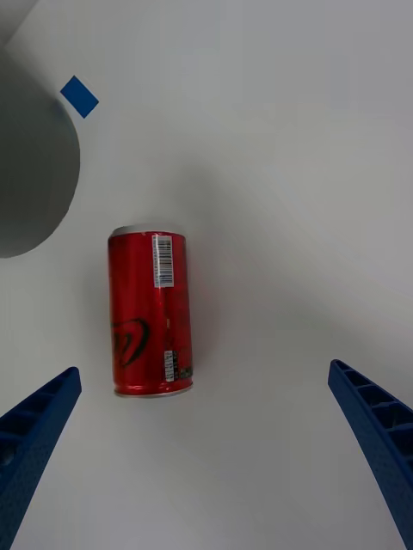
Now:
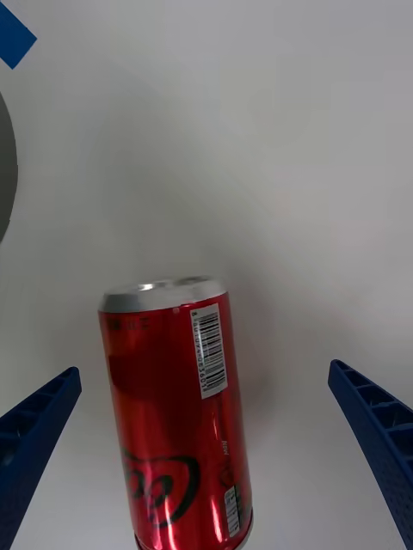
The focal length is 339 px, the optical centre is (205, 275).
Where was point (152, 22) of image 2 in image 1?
[161, 89]
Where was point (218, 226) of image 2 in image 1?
[191, 205]
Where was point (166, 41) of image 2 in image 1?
[168, 99]
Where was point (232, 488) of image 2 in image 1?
[171, 351]
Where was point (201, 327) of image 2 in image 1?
[158, 246]
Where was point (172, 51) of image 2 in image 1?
[171, 104]
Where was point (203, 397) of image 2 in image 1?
[155, 286]
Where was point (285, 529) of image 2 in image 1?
[225, 426]
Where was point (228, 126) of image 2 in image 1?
[200, 145]
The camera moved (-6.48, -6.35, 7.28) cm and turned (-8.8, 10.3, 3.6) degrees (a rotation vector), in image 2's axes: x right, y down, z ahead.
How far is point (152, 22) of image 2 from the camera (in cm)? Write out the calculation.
Same point in image 1: (161, 89)
Lens distortion: too large to triangulate
Depth ≈ 15.4 cm
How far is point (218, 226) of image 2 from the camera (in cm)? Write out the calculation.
Same point in image 1: (191, 205)
Lens distortion: small
Without the rotation = (191, 205) rotated by (8.8, -10.3, -3.6) degrees = (120, 149)
Parallax in x = 120 − 218 = -98 px
Pixels from centre = 120 − 205 = -85 px
Depth = (focal length × move right − pixels from centre × move ahead) / parallax = (339 × (-6.48) − (-85) × 7.28) / (-98) = (-2196.72 − (-618.8)) / (-98) = -1577.92 / (-98) = 16.1 cm
